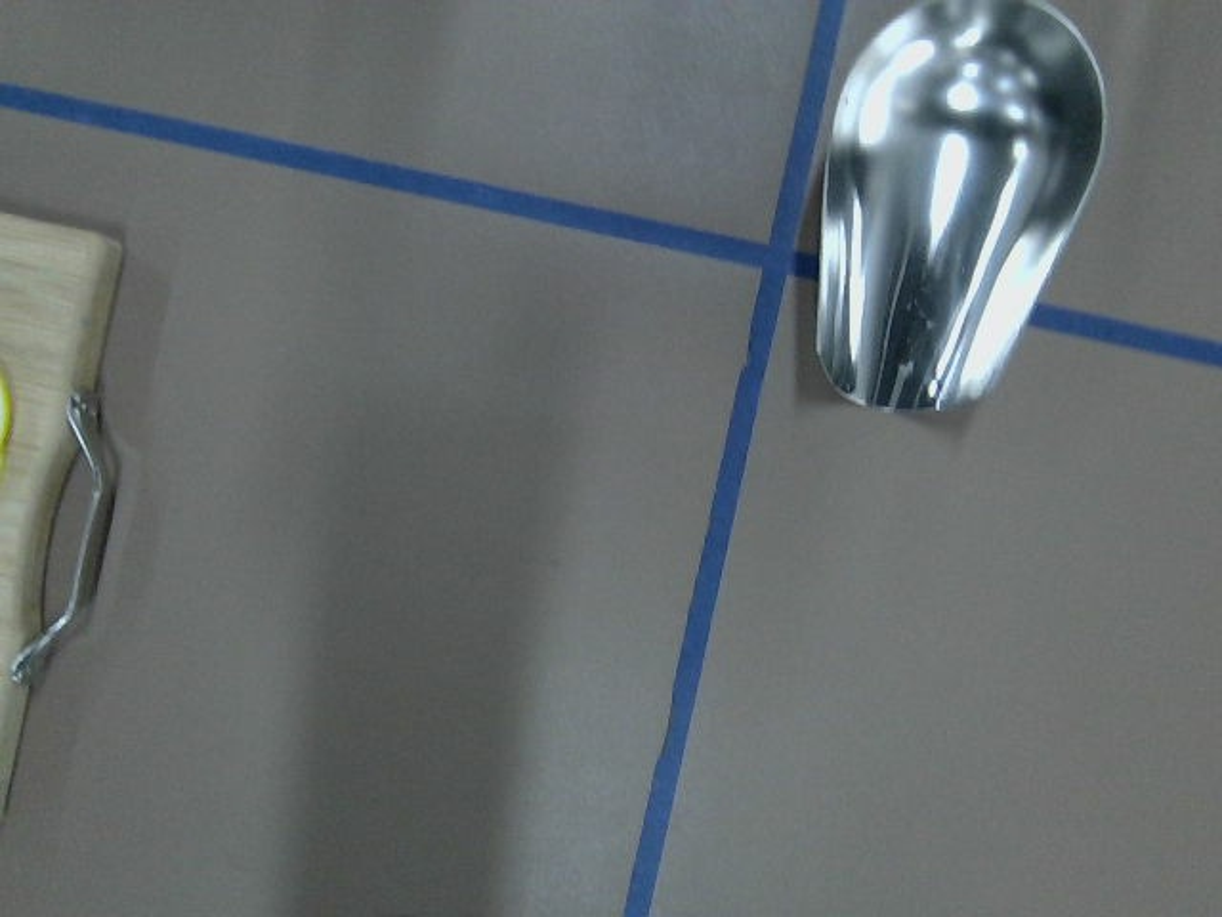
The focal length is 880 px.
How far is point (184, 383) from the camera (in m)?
0.36
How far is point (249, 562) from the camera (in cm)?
35.6
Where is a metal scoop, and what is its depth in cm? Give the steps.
Pixel: (965, 151)
Edges: (826, 182), (1072, 223)
Span in the image = sqrt((1072 - 826)**2 + (223 - 182)**2) = 249 px
Actual span ~ 8.8 cm
Depth = focal length * actual span / span in the image = 880 * 8.8 / 249 = 31.1 cm
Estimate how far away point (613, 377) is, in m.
0.35
